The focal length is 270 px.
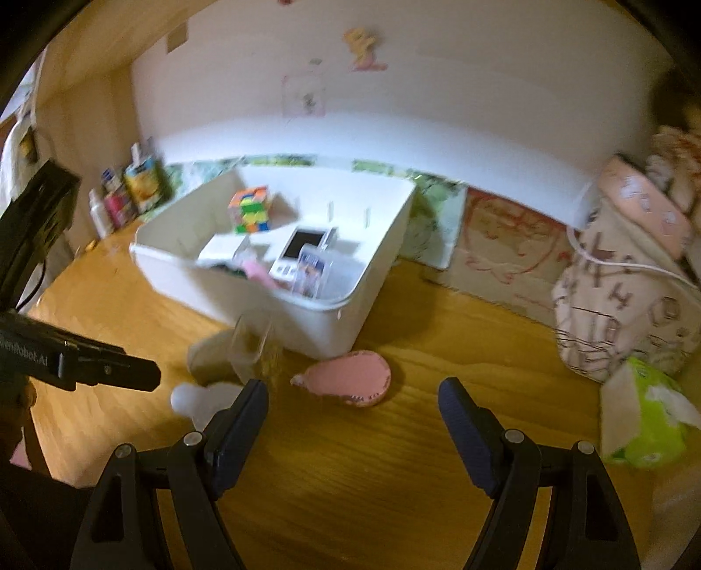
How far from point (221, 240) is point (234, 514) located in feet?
1.058

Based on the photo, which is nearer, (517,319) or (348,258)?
(348,258)

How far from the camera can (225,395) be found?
0.639 feet

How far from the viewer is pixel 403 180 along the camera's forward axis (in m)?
0.322

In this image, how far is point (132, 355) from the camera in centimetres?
23.9

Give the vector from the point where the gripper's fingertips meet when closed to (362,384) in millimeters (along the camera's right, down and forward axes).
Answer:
(5, 25, 86)

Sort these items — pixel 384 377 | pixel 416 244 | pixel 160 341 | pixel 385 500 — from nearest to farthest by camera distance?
pixel 385 500 < pixel 384 377 < pixel 160 341 < pixel 416 244

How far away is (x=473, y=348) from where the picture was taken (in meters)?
0.254

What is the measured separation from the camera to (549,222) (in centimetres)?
27.0

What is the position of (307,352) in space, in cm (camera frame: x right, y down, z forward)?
(-4.2, 3.9, 23.4)

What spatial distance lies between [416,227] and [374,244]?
0.065 metres

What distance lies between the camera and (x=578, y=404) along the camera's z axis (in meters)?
0.200

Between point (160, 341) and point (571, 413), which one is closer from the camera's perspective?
point (571, 413)

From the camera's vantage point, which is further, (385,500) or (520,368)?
(520,368)

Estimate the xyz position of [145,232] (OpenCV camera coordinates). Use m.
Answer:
(-0.282, -0.102, 0.273)

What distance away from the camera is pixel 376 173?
334 millimetres

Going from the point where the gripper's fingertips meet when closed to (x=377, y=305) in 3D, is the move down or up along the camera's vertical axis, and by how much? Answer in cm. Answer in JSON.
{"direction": "up", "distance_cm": 4.0}

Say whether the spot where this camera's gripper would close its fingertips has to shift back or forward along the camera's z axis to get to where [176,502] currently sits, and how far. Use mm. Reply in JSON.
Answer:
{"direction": "back", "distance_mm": 86}

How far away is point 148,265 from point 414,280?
1.064ft

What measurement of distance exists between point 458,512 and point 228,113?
0.604 m

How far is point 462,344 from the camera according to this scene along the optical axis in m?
0.258

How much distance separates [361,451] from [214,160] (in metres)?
0.543

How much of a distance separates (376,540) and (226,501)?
116 mm

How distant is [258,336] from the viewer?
19.5cm

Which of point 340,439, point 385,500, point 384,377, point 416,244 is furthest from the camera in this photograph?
point 416,244

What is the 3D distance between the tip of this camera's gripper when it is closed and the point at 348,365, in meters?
0.098

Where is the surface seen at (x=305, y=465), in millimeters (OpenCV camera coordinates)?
(-38, 119, 179)
